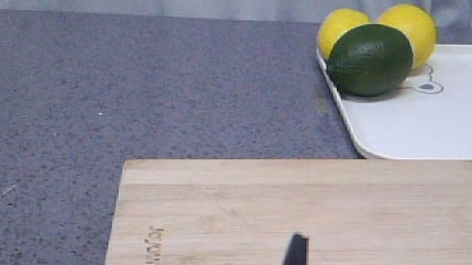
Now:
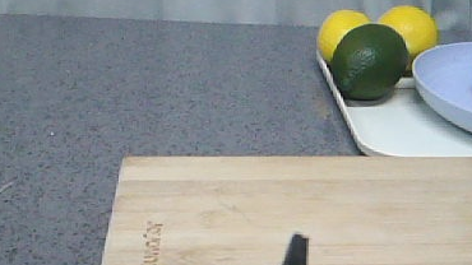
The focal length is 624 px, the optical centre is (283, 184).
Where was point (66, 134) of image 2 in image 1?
[69, 135]
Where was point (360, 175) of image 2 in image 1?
[358, 178]
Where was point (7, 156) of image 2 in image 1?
[10, 158]
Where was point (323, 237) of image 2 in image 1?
[321, 242]
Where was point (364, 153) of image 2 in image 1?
[361, 155]
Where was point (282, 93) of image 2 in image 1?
[281, 93]
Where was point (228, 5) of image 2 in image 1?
[229, 1]
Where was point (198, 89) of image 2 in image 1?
[198, 89]
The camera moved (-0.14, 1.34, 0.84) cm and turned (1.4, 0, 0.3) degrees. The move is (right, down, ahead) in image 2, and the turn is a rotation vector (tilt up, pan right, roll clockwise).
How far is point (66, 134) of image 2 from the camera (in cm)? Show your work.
In image 1: (69, 135)
Lens distortion: small
Without the rotation = (69, 135) rotated by (-1.4, 0, -0.3) degrees = (69, 151)
Disparity in y = 151 - 134 = 17 px
Pixels from centre = 151 - 184 = -33 px
Depth = (focal length * move down - pixels from centre * move ahead) / disparity = (624 * 1.34 - (-33) * 0.84) / 17 = (836.16 - (-27.72)) / 17 = 863.88 / 17 = 50.8 cm
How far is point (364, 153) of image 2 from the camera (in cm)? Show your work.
In image 1: (361, 155)
Lens distortion: small
Without the rotation = (361, 155) rotated by (-1.4, 0, -0.3) degrees = (361, 170)
Disparity in y = 170 - 153 = 17 px
Pixels from centre = 170 - 184 = -14 px
Depth = (focal length * move down - pixels from centre * move ahead) / disparity = (624 * 1.34 - (-14) * 0.84) / 17 = (836.16 - (-11.76)) / 17 = 847.92 / 17 = 49.9 cm
